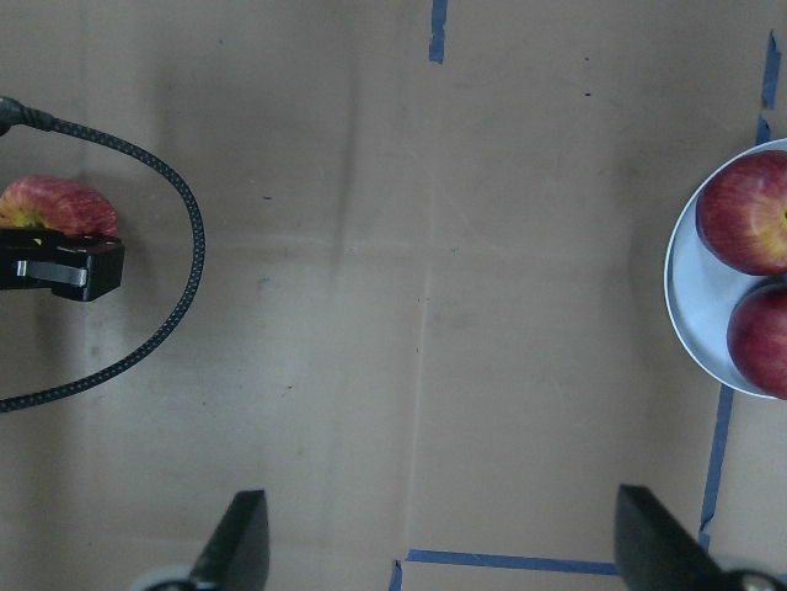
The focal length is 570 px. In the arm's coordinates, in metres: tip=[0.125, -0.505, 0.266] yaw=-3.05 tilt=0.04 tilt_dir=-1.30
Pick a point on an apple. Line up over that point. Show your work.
Apple: pixel (742, 203)
Where the gripper would land: (418, 352)
Offset right in the image ≈ 0.197 m
Offset up in the image ≈ 0.097 m
Image right, in the arm's axes = (cos(yaw), sin(yaw)) = (cos(-3.05), sin(-3.05)) = (-0.996, -0.091)
Image up, in the arm's axes = (-sin(yaw), cos(yaw)) = (0.091, -0.996)
Move = offset right × image right + offset up × image up = 0.197 × (-0.996, -0.091) + 0.097 × (0.091, -0.996) = (-0.187, -0.115) m
New position = tip + move = (0.125, -0.505) + (-0.187, -0.115) = (-0.062, -0.620) m
Length of the move = √((-0.187)² + (-0.115)²) = 0.220 m
Lined up before the move (within 0.02 m)? 0.220 ≥ 0.02, so no
